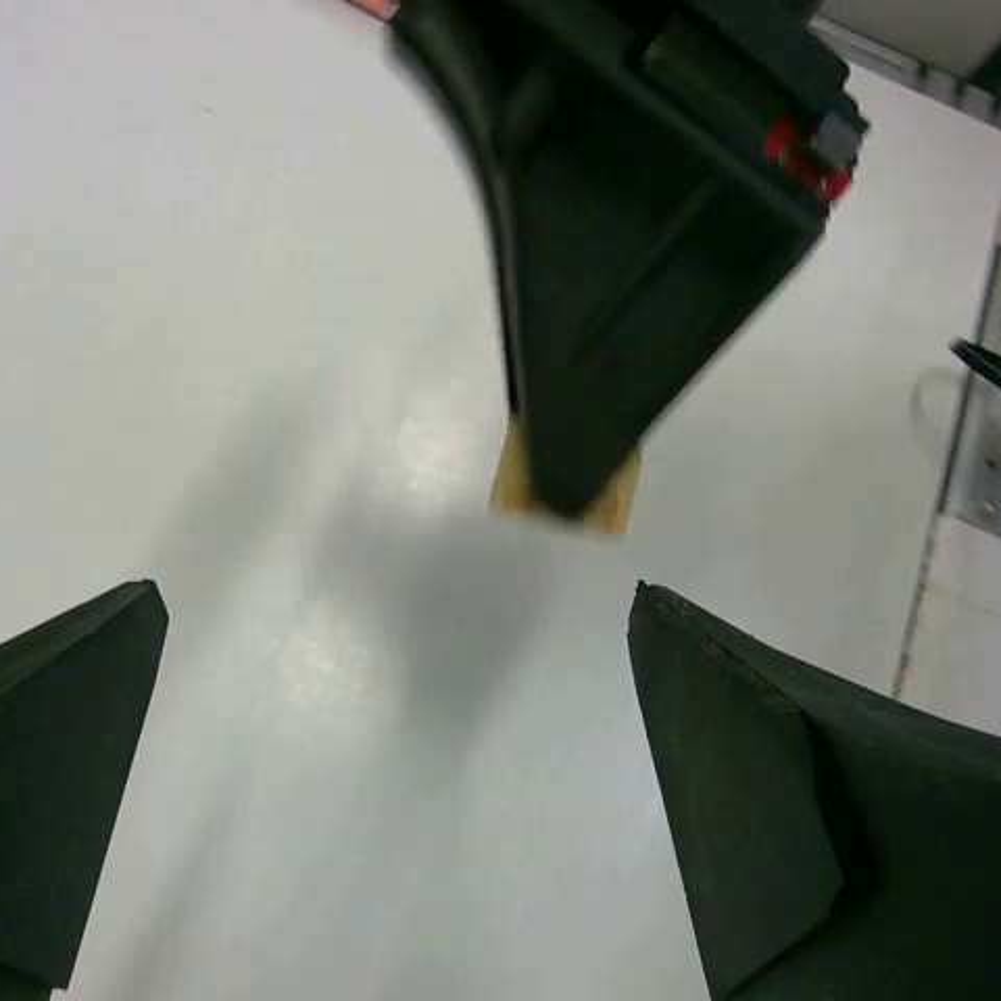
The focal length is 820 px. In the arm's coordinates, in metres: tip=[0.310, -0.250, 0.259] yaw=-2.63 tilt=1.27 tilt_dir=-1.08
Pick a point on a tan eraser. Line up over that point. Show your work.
Tan eraser: at (511, 491)
Where the gripper would land: (369, 748)
Offset right in the image ~ 0.030 m
Offset up in the image ~ 0.036 m
Image right, in the arm's axes = (cos(yaw), sin(yaw)) = (cos(-2.63), sin(-2.63)) = (-0.872, -0.490)
Image up, in the arm's axes = (-sin(yaw), cos(yaw)) = (0.490, -0.872)
Move = offset right * image right + offset up * image up = 0.030 * (-0.872, -0.490) + 0.036 * (0.490, -0.872) = (-0.009, -0.046) m
Goal = tip + move = (0.310, -0.250) + (-0.009, -0.046) = (0.301, -0.296) m
Distance to move = sqrt((-0.009)**2 + (-0.046)**2) = 0.047 m
Lined up before moving (within 0.02 m)? 0.047 >= 0.02, so no
